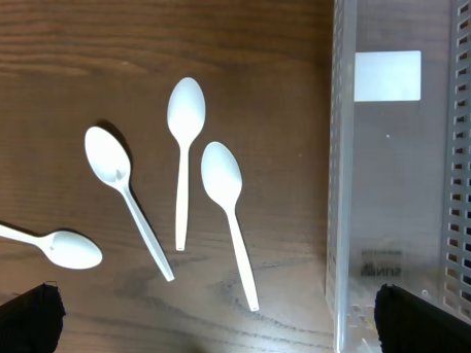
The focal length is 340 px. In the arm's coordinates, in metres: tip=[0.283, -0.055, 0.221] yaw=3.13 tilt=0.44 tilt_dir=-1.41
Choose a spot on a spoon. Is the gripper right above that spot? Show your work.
Spoon: at (220, 169)
Spot straight below the gripper: (232, 216)
Error right in the picture ≈ -0.013 m
Error up in the picture ≈ 0.046 m
Picture right, in the arm's axes = (cos(yaw), sin(yaw)) = (cos(3.13), sin(3.13)) = (-1.000, 0.012)
Picture up, in the arm's axes = (-sin(yaw), cos(yaw)) = (-0.012, -1.000)
Move = error right * picture right + error up * picture up = -0.013 * (-1.000, 0.012) + 0.046 * (-0.012, -1.000) = (0.012, -0.046) m
Goal = tip + move = (0.283, -0.055) + (0.012, -0.046) = (0.295, -0.101) m
Length of the move = sqrt(0.012^2 + (-0.046)^2) = 0.048 m
Lined up (within 0.02 m)? 0.048 >= 0.02, so no
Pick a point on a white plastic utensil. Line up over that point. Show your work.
White plastic utensil: at (107, 157)
Spot straight below the gripper: (232, 216)
Error right in the picture ≈ -0.121 m
Error up in the picture ≈ 0.057 m
Picture right, in the arm's axes = (cos(yaw), sin(yaw)) = (cos(3.13), sin(3.13)) = (-1.000, 0.012)
Picture up, in the arm's axes = (-sin(yaw), cos(yaw)) = (-0.012, -1.000)
Move = error right * picture right + error up * picture up = -0.121 * (-1.000, 0.012) + 0.057 * (-0.012, -1.000) = (0.120, -0.058) m
Goal = tip + move = (0.283, -0.055) + (0.120, -0.058) = (0.403, -0.113) m
Length of the move = sqrt(0.120^2 + (-0.058)^2) = 0.133 m
Lined up already (within 0.02 m)? 0.133 >= 0.02, so no
